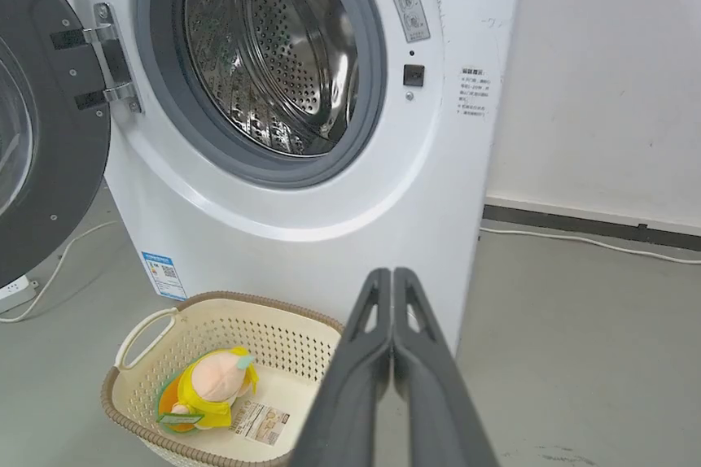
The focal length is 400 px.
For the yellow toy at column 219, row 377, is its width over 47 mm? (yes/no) yes
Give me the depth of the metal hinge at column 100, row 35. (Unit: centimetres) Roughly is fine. 50 cm
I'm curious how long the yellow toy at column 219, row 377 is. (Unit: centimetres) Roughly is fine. 14 cm
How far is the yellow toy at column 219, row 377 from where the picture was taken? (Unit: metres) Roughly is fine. 0.53 m
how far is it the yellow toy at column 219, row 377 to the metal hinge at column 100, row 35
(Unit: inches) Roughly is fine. 18 in
